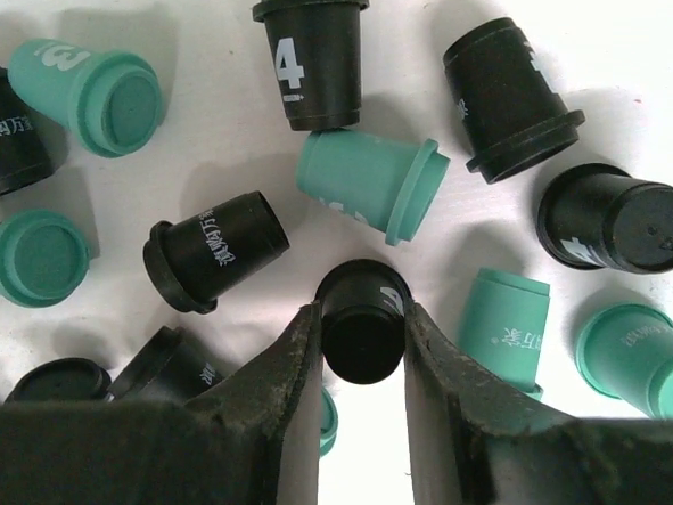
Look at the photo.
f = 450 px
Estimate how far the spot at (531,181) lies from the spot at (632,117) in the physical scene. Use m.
0.038 m
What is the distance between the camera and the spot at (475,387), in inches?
3.1 in
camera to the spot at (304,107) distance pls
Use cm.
13.8 cm
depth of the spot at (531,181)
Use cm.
15.7 cm
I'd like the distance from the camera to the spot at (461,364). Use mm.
91 mm
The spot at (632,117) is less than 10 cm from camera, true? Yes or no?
No
